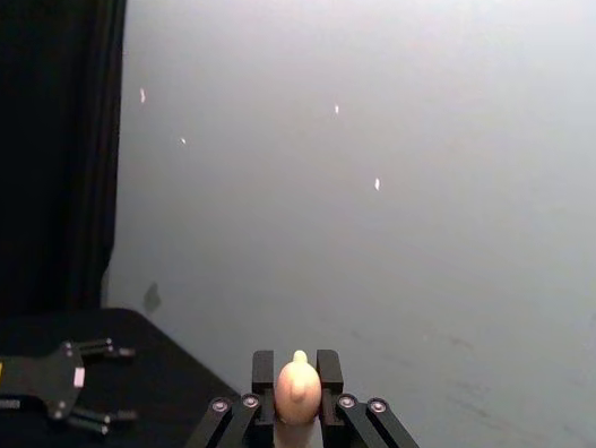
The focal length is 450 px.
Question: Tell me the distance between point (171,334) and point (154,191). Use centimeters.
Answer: 28.3 cm

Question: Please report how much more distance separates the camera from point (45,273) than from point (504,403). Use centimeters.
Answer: 55.3 cm

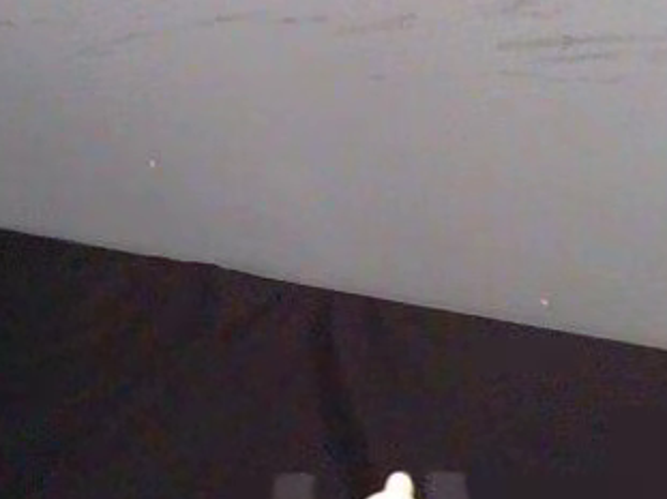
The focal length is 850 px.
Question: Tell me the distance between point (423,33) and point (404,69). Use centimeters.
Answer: 2.4 cm

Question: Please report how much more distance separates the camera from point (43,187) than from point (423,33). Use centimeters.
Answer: 26.5 cm

